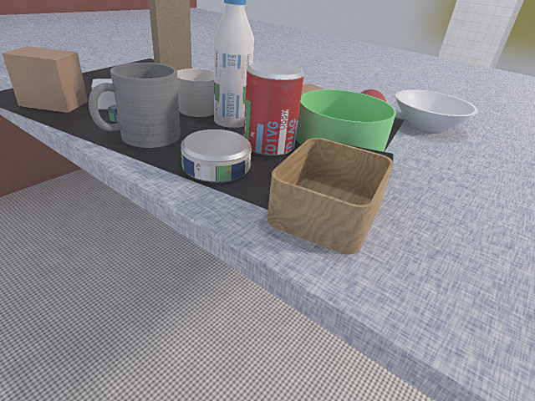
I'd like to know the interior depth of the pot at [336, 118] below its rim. 5.2 cm
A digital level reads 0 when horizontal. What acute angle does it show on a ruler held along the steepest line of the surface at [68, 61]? 90°
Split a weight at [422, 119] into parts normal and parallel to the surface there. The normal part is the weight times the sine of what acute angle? 40°
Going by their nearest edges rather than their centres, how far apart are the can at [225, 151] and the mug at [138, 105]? 4.7 cm
